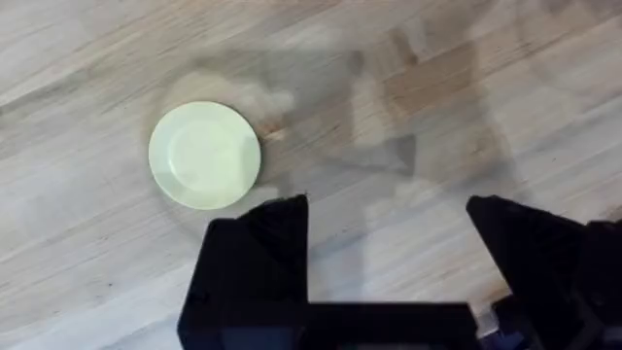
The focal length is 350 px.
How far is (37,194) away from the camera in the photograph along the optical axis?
371 millimetres

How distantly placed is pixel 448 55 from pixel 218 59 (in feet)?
0.814

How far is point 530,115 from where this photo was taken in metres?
0.412

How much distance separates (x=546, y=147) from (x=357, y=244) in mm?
255

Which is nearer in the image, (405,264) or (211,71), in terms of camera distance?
(211,71)

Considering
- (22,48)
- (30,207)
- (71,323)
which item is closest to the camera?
(22,48)

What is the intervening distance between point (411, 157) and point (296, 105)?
14.5cm

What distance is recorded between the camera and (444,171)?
16.33 inches

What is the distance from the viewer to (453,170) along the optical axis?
416 mm

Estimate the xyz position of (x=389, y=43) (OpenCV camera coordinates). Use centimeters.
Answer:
(8.7, -14.5, 37.9)

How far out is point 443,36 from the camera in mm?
384

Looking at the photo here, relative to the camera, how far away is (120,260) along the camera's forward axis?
1.295 feet

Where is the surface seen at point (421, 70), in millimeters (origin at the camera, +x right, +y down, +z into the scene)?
(124, -119, 389)

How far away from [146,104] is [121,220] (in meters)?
0.129

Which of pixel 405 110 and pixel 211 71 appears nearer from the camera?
pixel 211 71

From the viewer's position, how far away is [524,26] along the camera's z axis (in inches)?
15.41

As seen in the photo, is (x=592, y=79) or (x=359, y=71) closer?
(x=359, y=71)

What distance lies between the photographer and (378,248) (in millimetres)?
426

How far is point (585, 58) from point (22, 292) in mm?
685

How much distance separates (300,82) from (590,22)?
334mm

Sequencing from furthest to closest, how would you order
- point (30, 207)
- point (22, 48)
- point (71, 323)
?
point (71, 323), point (30, 207), point (22, 48)

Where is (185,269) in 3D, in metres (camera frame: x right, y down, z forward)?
(-0.141, 0.104, 0.405)

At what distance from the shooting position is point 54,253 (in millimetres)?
385
